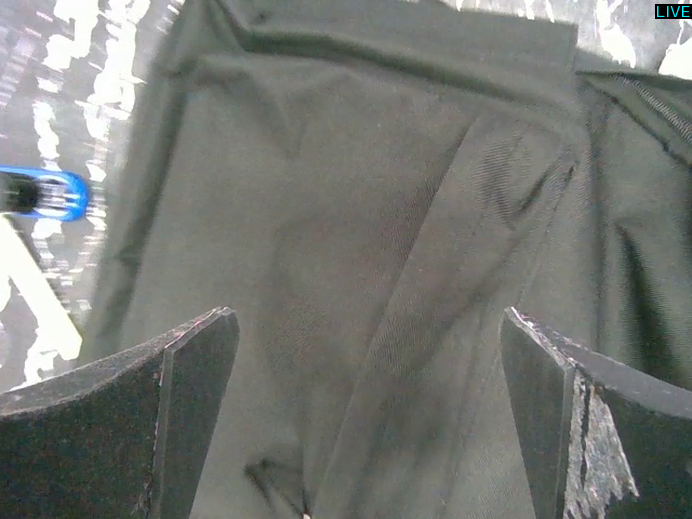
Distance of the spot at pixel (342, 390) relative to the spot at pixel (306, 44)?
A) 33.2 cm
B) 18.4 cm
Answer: B)
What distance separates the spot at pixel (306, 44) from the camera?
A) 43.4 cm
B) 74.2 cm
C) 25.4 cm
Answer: C)
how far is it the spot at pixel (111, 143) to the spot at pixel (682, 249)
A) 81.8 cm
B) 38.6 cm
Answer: B)
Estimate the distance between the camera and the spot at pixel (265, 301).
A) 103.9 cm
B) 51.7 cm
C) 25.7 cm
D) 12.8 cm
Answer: C)
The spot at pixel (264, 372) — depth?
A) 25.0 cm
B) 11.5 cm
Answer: A)
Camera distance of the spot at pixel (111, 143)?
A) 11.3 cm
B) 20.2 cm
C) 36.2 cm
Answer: C)
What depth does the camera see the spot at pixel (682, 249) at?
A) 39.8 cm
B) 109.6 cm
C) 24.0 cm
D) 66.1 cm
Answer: C)
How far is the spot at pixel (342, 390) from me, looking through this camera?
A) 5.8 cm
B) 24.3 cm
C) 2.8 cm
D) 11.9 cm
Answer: B)
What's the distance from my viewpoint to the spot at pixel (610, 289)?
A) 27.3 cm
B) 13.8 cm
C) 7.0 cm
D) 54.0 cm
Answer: A)
